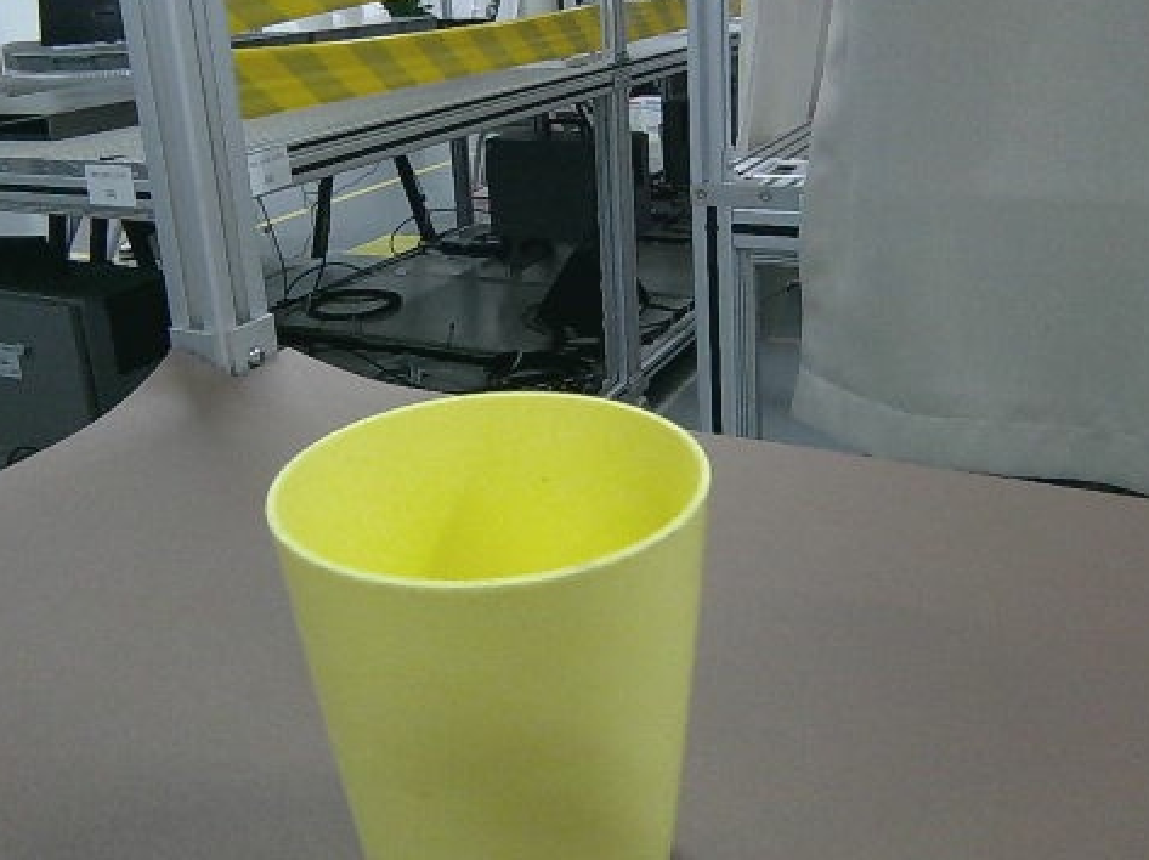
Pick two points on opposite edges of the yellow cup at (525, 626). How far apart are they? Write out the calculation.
Actual size ≈ 6.7 cm
Edge pixels: (297, 626), (695, 626)
Apparent size = 695 - 297 = 398 px
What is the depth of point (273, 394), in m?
0.480
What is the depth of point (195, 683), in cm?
30.3
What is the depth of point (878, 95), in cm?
92.2
